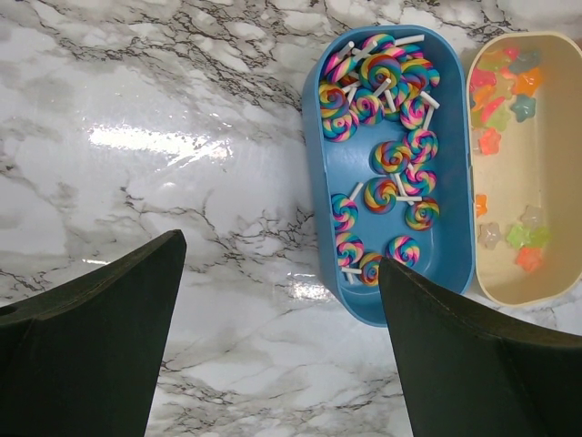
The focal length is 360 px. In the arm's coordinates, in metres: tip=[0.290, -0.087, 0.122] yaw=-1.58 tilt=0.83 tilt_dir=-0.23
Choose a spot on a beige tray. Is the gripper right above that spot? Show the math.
Beige tray: at (536, 167)
Spot straight below the gripper: (249, 238)
Gap right in the image ≈ 0.236 m
Gap up in the image ≈ 0.051 m
Image right, in the arm's axes = (cos(yaw), sin(yaw)) = (cos(-1.58), sin(-1.58)) = (-0.009, -1.000)
Image up, in the arm's axes = (-sin(yaw), cos(yaw)) = (1.000, -0.009)
Move = gap right × image right + gap up × image up = 0.236 × (-0.009, -1.000) + 0.051 × (1.000, -0.009) = (0.049, -0.236) m
New position = tip + move = (0.290, -0.087) + (0.049, -0.236) = (0.339, -0.323) m
Length of the move = √(0.049² + (-0.236)²) = 0.241 m
Lined up (within 0.02 m)? 0.241 ≥ 0.02, so no
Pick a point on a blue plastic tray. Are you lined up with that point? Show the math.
Blue plastic tray: at (338, 164)
Spot straight below the gripper: (249, 238)
Gap right in the image ≈ 0.065 m
Gap up in the image ≈ 0.052 m
Image right, in the arm's axes = (cos(yaw), sin(yaw)) = (cos(-1.58), sin(-1.58)) = (-0.009, -1.000)
Image up, in the arm's axes = (-sin(yaw), cos(yaw)) = (1.000, -0.009)
Move = gap right × image right + gap up × image up = 0.065 × (-0.009, -1.000) + 0.052 × (1.000, -0.009) = (0.051, -0.065) m
New position = tip + move = (0.290, -0.087) + (0.051, -0.065) = (0.341, -0.152) m
Length of the move = √(0.051² + (-0.065)²) = 0.083 m
Lined up (within 0.02 m)? 0.083 ≥ 0.02, so no
